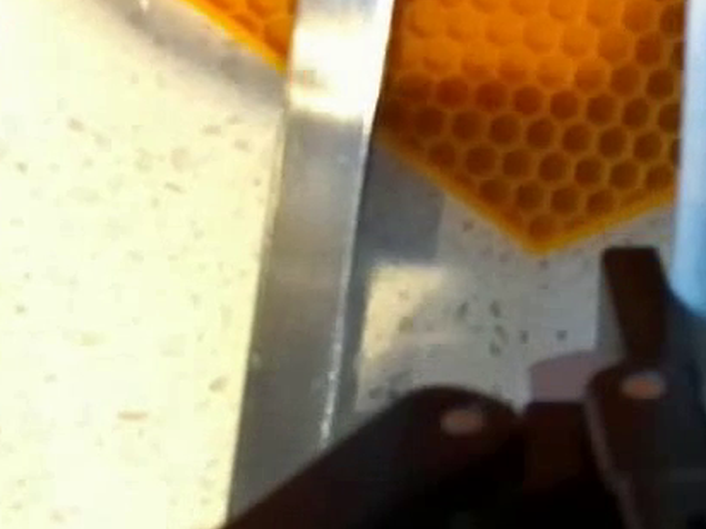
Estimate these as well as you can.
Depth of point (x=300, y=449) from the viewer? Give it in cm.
It's roughly 20.3 cm from the lens.
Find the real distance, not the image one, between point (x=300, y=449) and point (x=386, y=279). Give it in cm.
The distance is about 3.0 cm.
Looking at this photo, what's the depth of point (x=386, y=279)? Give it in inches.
Roughly 8.0 in from the viewpoint.
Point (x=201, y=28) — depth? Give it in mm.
About 186 mm from the camera.
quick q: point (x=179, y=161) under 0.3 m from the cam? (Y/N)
Y
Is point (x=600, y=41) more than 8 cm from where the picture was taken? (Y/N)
Y
